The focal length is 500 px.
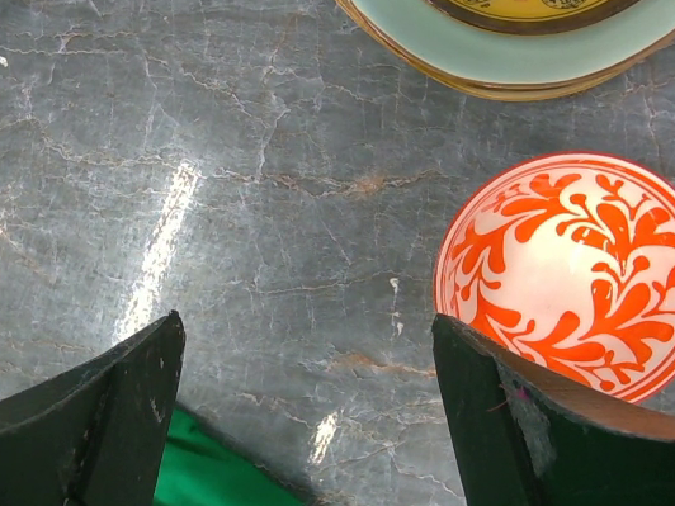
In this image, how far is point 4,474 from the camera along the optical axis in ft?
0.20

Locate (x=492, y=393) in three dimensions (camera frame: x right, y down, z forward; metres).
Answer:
(0.032, 0.029, 0.103)

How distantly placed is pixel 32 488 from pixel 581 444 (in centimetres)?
7.7

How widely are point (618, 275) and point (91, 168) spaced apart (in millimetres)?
293

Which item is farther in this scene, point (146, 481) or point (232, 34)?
point (232, 34)

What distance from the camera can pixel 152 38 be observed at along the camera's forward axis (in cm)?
27.9

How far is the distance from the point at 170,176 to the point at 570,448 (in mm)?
259

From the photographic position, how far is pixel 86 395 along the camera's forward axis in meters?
0.09

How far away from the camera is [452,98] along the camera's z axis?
26.9 cm

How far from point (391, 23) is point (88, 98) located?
17.9cm

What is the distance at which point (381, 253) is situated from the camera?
0.913 feet

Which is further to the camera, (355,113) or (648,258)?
(355,113)

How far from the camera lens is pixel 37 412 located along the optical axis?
0.08 meters

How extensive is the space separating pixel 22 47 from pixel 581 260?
1.102 ft

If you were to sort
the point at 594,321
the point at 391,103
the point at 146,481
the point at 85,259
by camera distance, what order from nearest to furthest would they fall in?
the point at 146,481
the point at 594,321
the point at 391,103
the point at 85,259

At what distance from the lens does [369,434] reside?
0.942 ft

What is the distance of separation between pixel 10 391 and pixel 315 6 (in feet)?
0.98

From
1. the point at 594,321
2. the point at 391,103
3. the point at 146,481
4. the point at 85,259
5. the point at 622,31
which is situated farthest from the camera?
the point at 85,259

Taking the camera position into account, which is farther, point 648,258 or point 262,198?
point 262,198

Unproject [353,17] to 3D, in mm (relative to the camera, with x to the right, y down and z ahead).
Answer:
(8, -116, 246)

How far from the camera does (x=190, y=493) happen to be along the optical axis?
259 millimetres

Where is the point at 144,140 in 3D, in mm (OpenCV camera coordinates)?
(-113, -66, 284)

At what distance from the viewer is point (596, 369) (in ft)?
0.77
